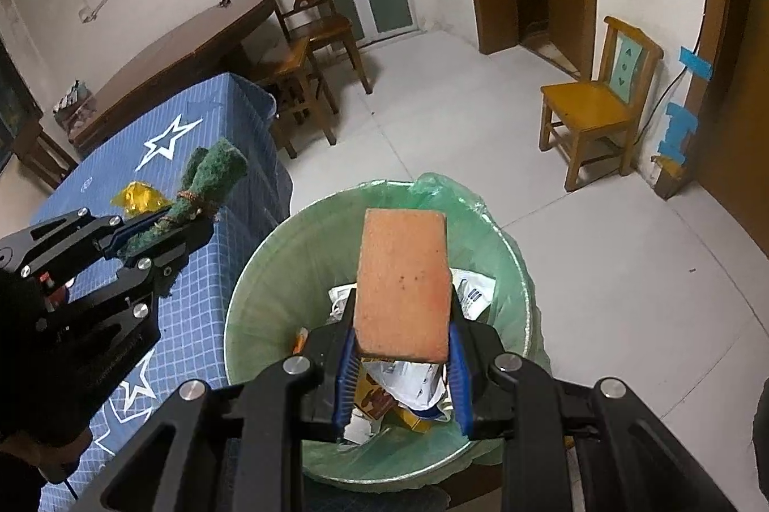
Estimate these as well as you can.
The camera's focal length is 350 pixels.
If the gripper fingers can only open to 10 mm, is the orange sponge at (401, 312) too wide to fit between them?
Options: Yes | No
Yes

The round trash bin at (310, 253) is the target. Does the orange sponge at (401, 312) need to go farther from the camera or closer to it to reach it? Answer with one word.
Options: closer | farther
farther

